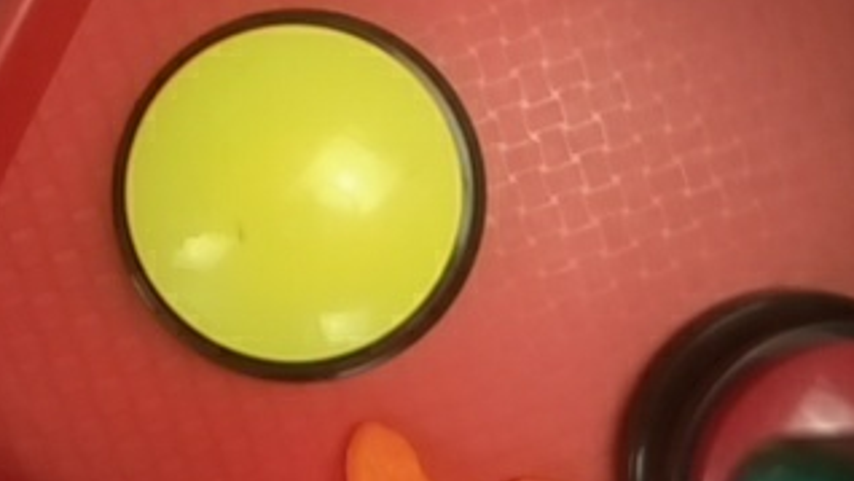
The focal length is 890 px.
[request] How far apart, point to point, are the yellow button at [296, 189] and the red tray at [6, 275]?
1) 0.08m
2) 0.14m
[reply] 1
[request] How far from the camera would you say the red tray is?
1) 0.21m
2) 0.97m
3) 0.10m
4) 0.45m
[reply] 1
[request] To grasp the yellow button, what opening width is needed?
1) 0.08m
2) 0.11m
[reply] 1
